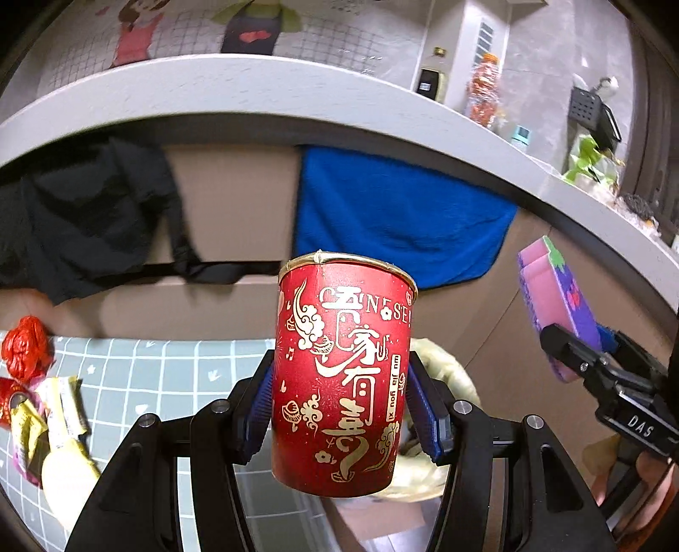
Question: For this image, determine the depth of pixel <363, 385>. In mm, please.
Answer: 78 mm

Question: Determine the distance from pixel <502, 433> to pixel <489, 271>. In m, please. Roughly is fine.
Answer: 0.44 m

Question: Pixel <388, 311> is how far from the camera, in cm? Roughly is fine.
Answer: 9 cm

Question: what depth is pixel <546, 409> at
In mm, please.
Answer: 324 mm

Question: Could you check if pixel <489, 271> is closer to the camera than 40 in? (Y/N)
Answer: Y

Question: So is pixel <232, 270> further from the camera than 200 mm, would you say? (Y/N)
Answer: Y

